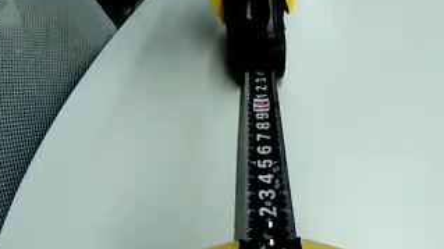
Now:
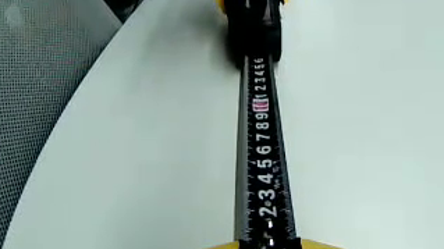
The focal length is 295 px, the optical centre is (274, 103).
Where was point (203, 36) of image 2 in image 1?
[203, 43]
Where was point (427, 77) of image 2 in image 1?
[437, 90]
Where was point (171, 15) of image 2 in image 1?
[170, 19]
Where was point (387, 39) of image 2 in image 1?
[394, 49]
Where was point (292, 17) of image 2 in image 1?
[297, 19]
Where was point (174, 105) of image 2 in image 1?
[169, 116]
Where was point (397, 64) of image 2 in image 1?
[405, 76]
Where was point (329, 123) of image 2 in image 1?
[332, 141]
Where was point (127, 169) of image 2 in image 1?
[117, 185]
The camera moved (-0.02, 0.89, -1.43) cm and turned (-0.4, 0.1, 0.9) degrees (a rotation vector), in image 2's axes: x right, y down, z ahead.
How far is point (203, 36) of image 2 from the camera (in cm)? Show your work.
Match in image 1: (203, 43)
Lens distortion: small
Without the rotation = (203, 43) rotated by (0.4, -0.1, -0.9) degrees = (201, 42)
Shift in y = 42 - 36 = 6 px, too small to triangulate
Estimated depth ≈ 31.9 cm
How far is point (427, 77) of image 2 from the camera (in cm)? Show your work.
Match in image 1: (437, 90)
Lens distortion: too large to triangulate
Estimated depth ≈ 23.6 cm
